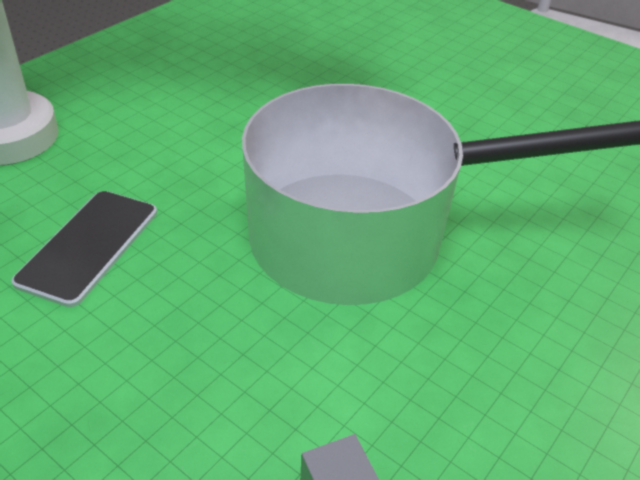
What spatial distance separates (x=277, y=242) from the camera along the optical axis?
24.73 inches

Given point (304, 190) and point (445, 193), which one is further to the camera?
point (304, 190)

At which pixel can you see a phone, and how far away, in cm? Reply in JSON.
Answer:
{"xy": [84, 249], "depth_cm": 67.8}

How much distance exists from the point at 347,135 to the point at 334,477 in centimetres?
38.7

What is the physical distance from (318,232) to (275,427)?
0.161m

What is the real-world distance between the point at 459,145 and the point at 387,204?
5.14 inches

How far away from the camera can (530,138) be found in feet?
2.094

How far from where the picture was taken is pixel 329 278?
62.7cm

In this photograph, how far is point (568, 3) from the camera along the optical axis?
2.907m

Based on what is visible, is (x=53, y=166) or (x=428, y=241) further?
(x=53, y=166)

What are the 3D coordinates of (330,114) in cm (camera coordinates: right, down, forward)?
(1.1, -13.0, 73.4)

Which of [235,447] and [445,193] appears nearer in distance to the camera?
[235,447]

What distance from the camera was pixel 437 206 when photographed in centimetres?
60.7

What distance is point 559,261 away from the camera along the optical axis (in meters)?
0.704

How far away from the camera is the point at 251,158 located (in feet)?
2.229

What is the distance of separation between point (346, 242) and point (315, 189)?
0.600 ft

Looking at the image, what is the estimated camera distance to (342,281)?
62.8cm

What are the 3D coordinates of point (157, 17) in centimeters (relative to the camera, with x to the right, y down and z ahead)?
(-24.3, -33.3, 105.7)
